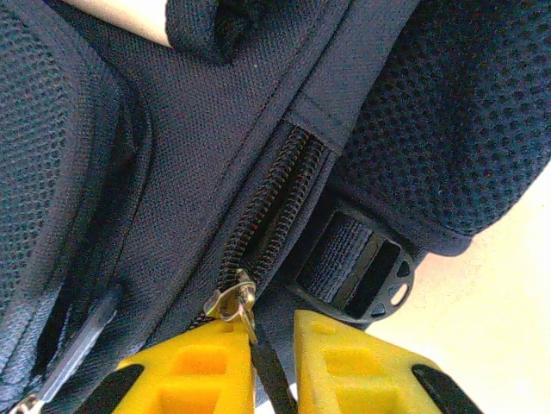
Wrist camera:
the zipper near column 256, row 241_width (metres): 0.012
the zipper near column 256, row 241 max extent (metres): 0.043
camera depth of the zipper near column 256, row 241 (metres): 0.091
